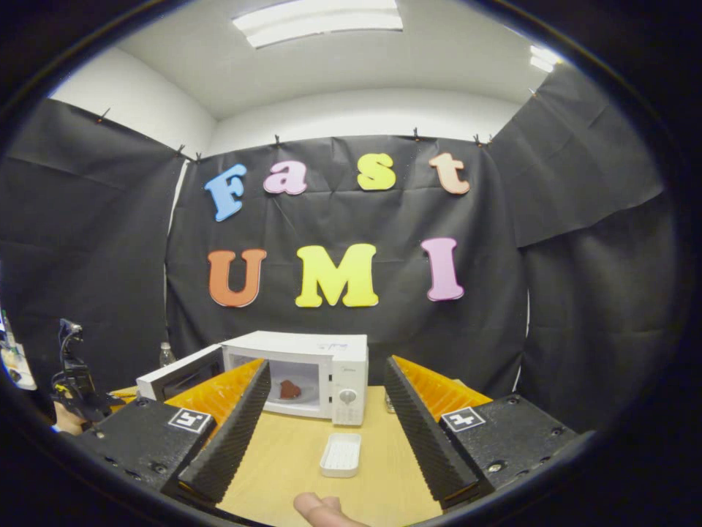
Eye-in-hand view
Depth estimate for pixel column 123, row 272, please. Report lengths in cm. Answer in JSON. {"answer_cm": 72.2}
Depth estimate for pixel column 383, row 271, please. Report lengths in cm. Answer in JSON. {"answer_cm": 100.6}
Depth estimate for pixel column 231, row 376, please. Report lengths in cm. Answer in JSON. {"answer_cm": 11.0}
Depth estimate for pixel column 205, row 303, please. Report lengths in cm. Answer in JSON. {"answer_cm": 97.7}
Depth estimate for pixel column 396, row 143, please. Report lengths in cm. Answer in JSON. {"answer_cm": 115.6}
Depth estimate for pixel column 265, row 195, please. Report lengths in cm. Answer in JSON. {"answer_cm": 110.7}
